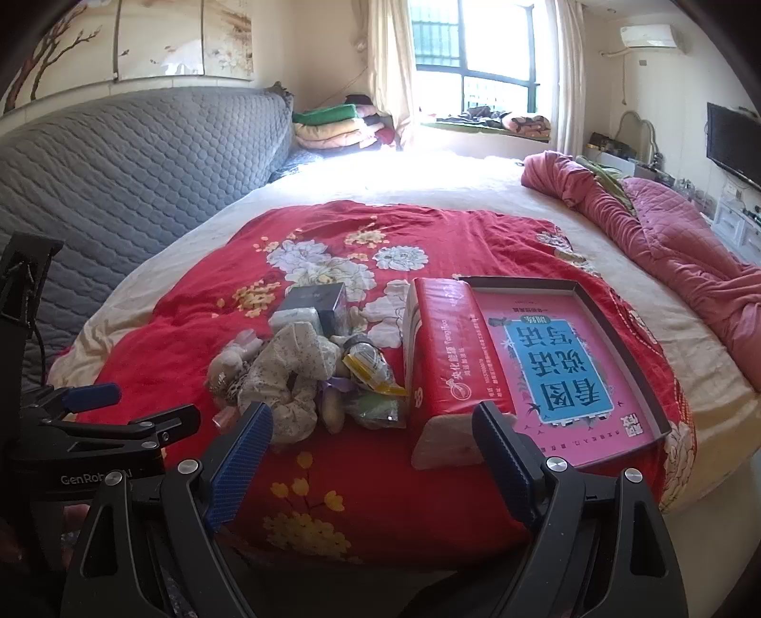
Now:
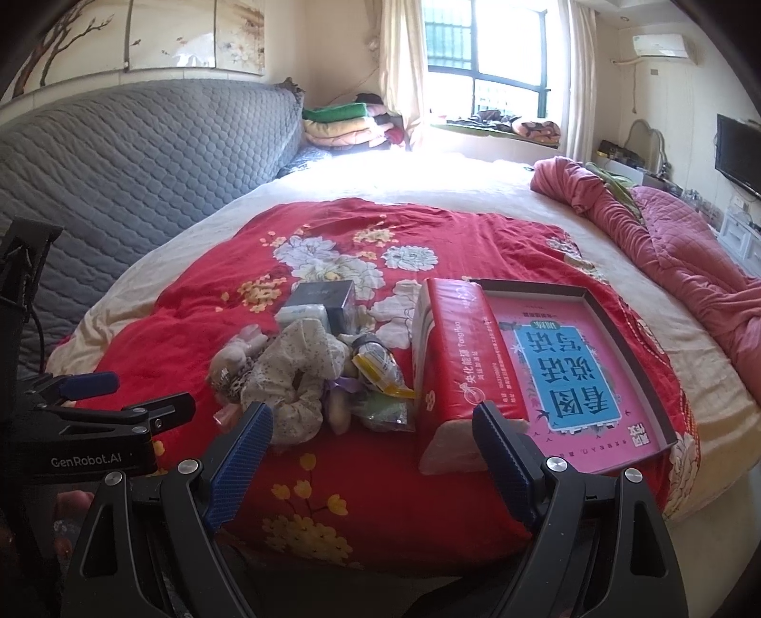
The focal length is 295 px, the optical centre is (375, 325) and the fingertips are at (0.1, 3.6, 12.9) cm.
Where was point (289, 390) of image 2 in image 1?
[284, 391]
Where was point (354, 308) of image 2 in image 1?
[346, 310]
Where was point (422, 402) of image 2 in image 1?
[412, 399]
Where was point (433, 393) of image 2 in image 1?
[420, 390]
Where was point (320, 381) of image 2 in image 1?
[313, 382]
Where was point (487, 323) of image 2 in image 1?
[474, 321]
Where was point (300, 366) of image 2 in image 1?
[294, 368]
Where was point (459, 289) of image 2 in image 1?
[446, 287]
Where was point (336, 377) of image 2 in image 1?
[328, 378]
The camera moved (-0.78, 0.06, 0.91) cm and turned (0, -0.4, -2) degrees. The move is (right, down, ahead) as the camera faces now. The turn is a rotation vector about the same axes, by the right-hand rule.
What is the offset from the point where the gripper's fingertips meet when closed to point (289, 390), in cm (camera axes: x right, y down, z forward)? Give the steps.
In image 1: (284, 391)
Lens distortion: small
Without the rotation = (284, 391) rotated by (0, 0.4, 2) degrees = (284, 388)
Disparity in x = 284 - 289 = -5 px, too small to triangulate
Estimated depth ~ 23.0 cm
Right of the camera ~ -7.0 cm
Down from the camera ~ 5.3 cm
Offset = (right, down, depth) - fingertips = (-7.0, 5.3, 23.0) - (0.1, 3.6, 12.9) = (-7.1, 1.7, 10.1) cm
Would the fingertips close on that exact spot? no
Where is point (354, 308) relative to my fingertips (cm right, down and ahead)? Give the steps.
In image 1: (346, 310)
Lens distortion: small
Without the rotation = (346, 310) rotated by (0, 0.4, 2) degrees = (349, 309)
Disparity in x = 349 - 354 = -5 px, too small to triangulate
Estimated depth ~ 37.3 cm
Right of the camera = (x - centre x) * depth / focal length = (354 - 375) * 37.3 / 295 = -2.7 cm
Down from the camera = (y - centre y) * depth / focal length = (308 - 325) * 37.3 / 295 = -2.1 cm
Offset = (right, down, depth) - fingertips = (-2.7, -2.1, 37.3) - (0.1, 3.6, 12.9) = (-2.8, -5.7, 24.4) cm
Would the fingertips close on that exact spot? no
